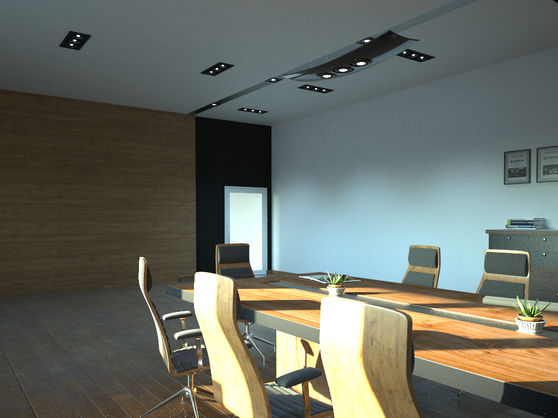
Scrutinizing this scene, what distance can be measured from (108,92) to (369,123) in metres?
4.92

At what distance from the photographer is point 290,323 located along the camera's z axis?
2783 millimetres

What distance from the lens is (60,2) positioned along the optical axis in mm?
5173

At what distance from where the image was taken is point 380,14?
18.1 ft

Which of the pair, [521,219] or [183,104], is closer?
[521,219]

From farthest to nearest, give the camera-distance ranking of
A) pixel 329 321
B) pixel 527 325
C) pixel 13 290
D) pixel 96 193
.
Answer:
pixel 96 193, pixel 13 290, pixel 527 325, pixel 329 321

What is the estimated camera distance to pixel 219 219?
11.3 metres

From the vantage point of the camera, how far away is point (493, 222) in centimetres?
731

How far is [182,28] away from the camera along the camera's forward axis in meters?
5.88

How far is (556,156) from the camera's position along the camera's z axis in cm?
654

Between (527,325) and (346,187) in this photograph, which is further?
(346,187)

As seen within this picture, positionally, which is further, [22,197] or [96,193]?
[96,193]

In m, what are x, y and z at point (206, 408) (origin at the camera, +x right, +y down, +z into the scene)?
(-0.53, 1.30, 3.53)

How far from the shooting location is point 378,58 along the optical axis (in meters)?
3.48

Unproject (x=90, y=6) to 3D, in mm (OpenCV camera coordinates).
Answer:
(-2060, -2459, 5282)

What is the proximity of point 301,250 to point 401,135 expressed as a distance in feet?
12.2

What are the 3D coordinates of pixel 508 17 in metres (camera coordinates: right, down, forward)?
(2.66, -2.48, 5.59)

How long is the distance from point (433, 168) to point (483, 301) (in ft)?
17.3

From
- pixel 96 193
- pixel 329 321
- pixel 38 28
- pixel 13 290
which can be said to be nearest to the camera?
pixel 329 321

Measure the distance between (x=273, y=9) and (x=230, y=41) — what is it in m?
1.12

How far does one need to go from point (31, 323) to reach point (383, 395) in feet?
20.4

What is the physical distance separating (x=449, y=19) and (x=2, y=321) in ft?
22.6

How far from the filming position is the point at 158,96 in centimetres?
916
